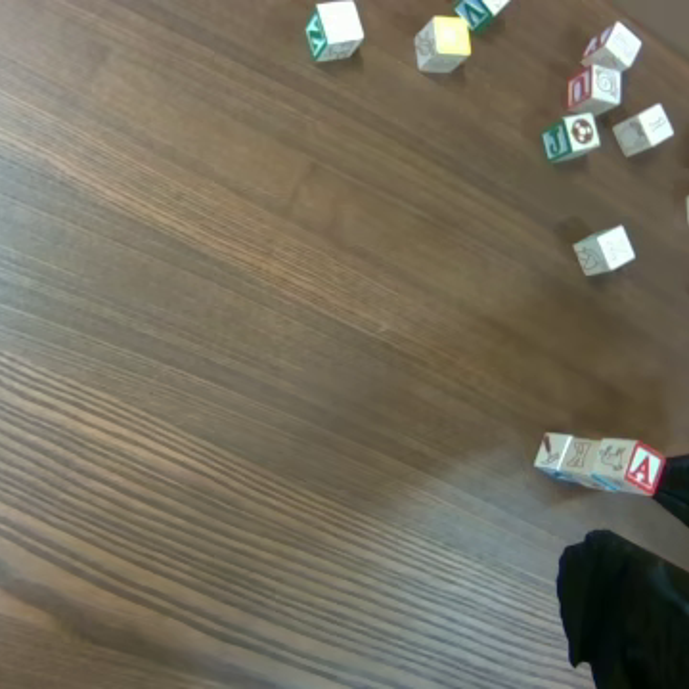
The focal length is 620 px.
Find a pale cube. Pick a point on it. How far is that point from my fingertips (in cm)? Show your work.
Where the fingertips would meet: at (270, 565), depth: about 9.5 cm
Pale cube: at (333, 29), depth: about 45.3 cm
Forward = object depth - fingertip depth = 45.3 - 9.5 = 35.8 cm
Right of the fingertips: about 4.3 cm
Down from the fingertips: about -26.6 cm
Distance = sqrt(forward^2 + right^2 + down^2) = sqrt(35.8^2 + 4.3^2 + (-26.6)^2) = 44.8 cm
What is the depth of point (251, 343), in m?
0.45
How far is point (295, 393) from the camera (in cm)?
45.3
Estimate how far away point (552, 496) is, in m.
0.51
